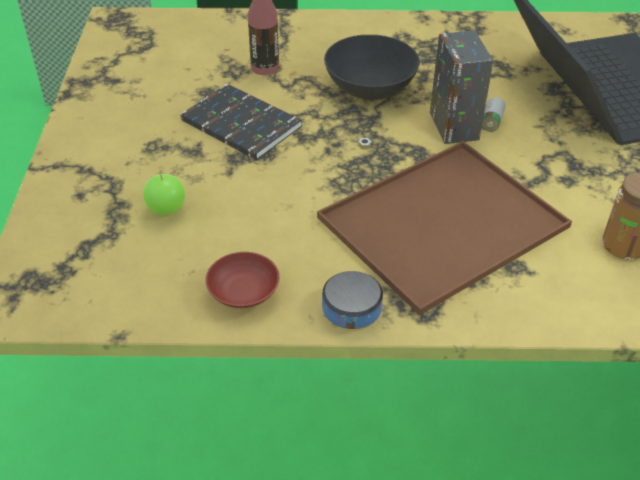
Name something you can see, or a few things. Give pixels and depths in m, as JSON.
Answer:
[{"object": "bowl", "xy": [371, 65], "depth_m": 1.617}, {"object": "laptop", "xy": [607, 69], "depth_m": 1.612}]

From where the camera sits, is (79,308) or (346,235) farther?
(346,235)

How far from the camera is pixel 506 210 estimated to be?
1338 mm

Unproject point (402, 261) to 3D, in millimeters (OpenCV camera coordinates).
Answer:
(123, 32, 1256)

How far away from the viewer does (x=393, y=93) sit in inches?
59.77

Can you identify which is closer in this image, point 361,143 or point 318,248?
point 318,248

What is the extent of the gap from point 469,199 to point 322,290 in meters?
0.328

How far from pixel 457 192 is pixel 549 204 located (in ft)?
0.479

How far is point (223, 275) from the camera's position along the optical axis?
48.21 inches

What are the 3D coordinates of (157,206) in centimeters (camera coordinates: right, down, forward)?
(-25.0, -5.2, 129.4)

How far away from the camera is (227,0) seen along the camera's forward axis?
3051mm

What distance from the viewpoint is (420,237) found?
129.3 centimetres

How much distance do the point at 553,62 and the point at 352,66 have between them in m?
0.380

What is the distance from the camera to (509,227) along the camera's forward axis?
131.0 cm

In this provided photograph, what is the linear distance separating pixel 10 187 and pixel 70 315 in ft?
5.370

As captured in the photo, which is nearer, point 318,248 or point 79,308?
point 79,308

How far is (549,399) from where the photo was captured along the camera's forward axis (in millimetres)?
2104

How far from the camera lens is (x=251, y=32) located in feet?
5.112
